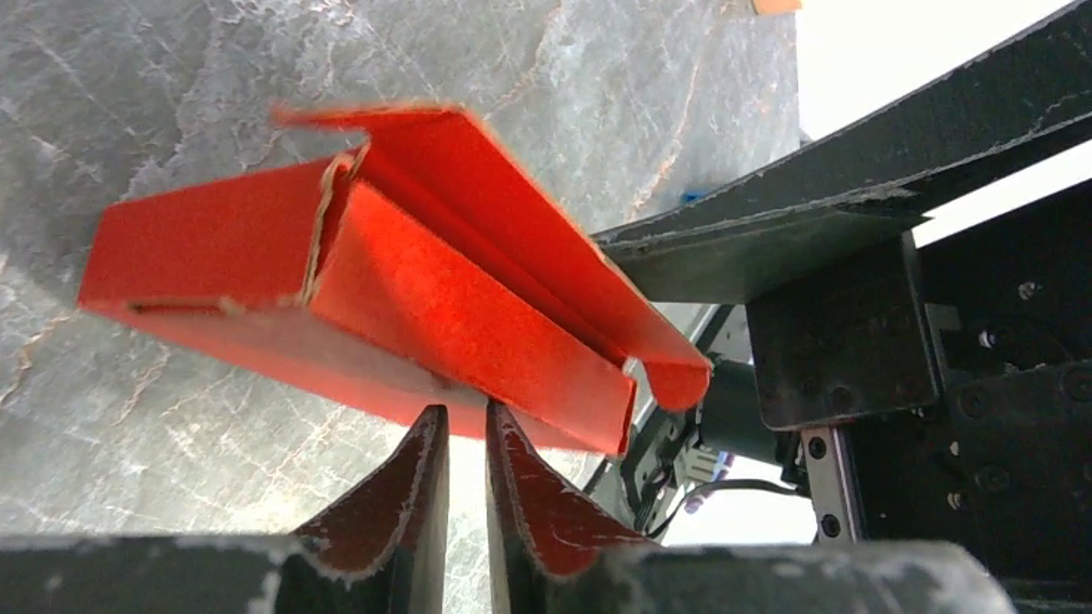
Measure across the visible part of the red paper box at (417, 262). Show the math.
Real size ~ 12.4 cm
Endpoints: (204, 185), (708, 367)
Size in pixels = sqrt((708 - 204)**2 + (367 - 185)**2) = 536 px
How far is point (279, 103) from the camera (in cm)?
17.9
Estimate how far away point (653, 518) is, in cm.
42.2
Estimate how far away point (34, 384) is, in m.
0.145
